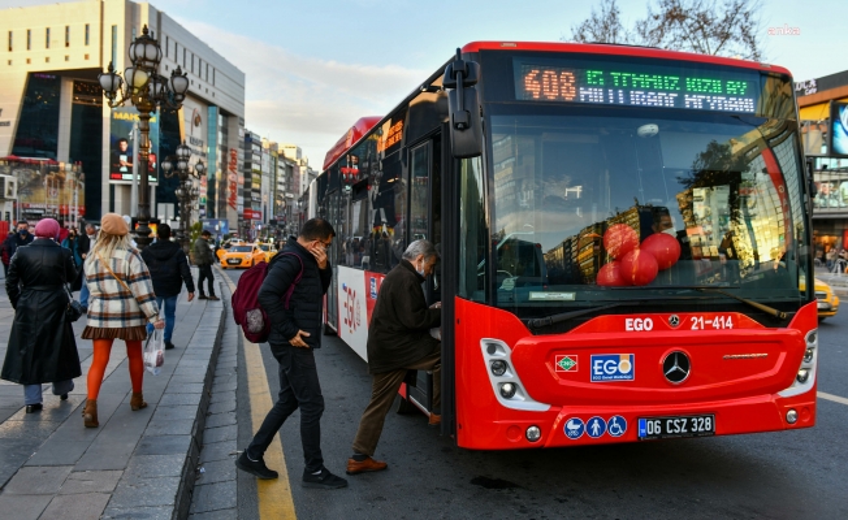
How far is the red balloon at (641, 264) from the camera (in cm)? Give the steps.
Opposite edges: (620, 266), (658, 266)
Physical size ≈ 22.7 cm
Size in the image = 658 − 620 = 38 px
Focal length ≈ 750 px
Depth = focal length × physical size ÷ size in the image = 750 × 22.7 ÷ 38 = 448.0 cm
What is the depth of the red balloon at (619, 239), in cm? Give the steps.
Opposite edges: (617, 223), (617, 259)
Physical size ≈ 21.6 cm
Size in the image = 259 − 223 = 36 px
Depth = focal length × physical size ÷ size in the image = 750 × 21.6 ÷ 36 = 450.0 cm
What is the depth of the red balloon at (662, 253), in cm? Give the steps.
Opposite edges: (649, 235), (674, 264)
Physical size ≈ 23.4 cm
Size in the image = √((674 − 649)² + (264 − 235)²) = 38 px
Depth = focal length × physical size ÷ size in the image = 750 × 23.4 ÷ 38 = 461.8 cm
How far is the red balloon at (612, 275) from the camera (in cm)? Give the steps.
Opposite edges: (596, 283), (629, 283)
Physical size ≈ 20.0 cm
Size in the image = 629 − 596 = 33 px
Depth = focal length × physical size ÷ size in the image = 750 × 20.0 ÷ 33 = 454.5 cm
